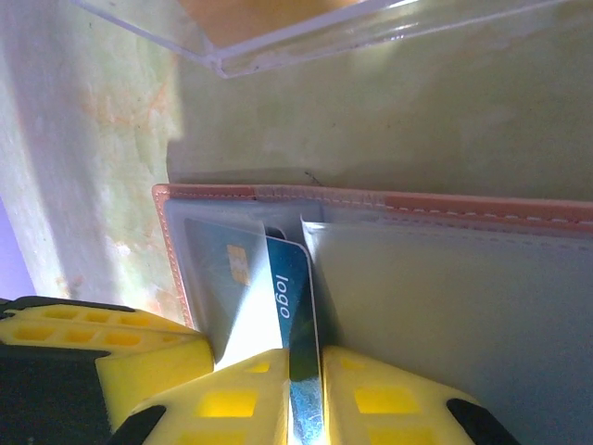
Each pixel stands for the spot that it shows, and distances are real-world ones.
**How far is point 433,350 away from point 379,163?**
roughly 4.1 cm

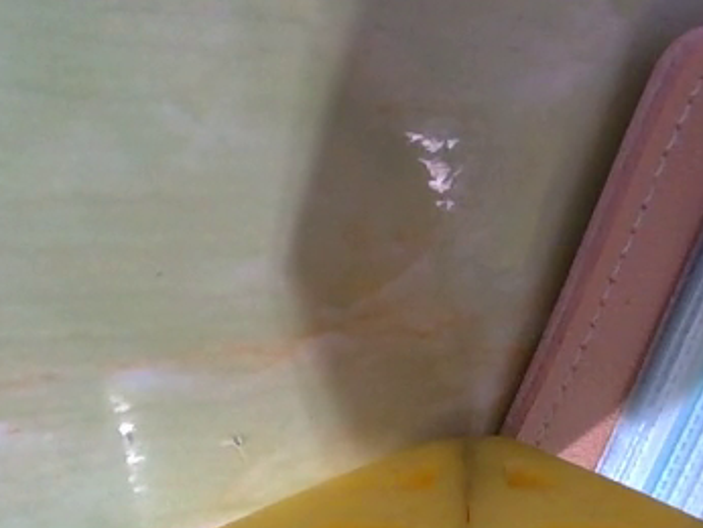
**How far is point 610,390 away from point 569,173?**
roughly 3.0 cm

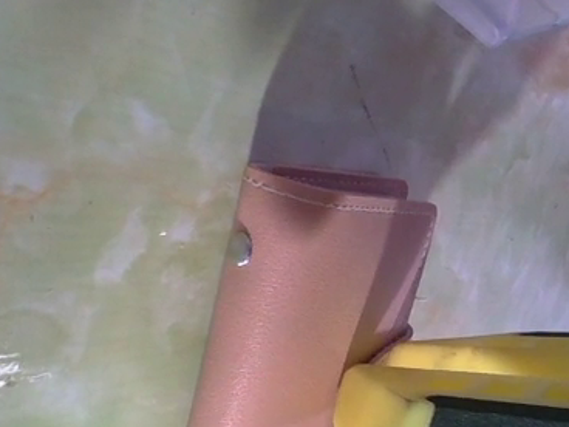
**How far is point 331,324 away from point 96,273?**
roughly 5.1 cm

